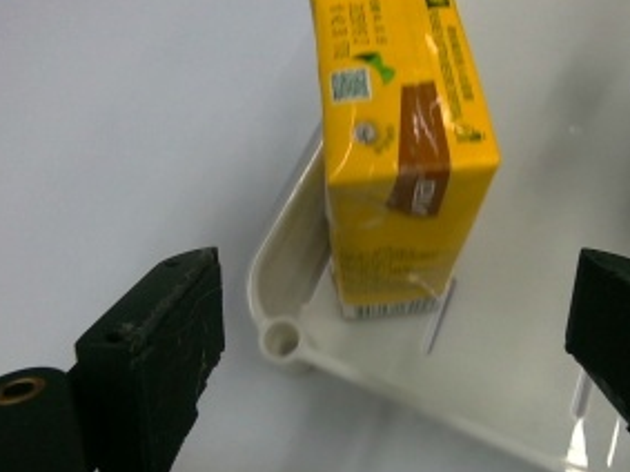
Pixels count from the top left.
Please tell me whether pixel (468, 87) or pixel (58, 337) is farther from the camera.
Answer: Pixel (58, 337)
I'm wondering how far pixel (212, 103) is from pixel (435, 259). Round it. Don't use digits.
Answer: Sixteen centimetres
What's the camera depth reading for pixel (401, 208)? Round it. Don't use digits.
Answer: Twelve centimetres
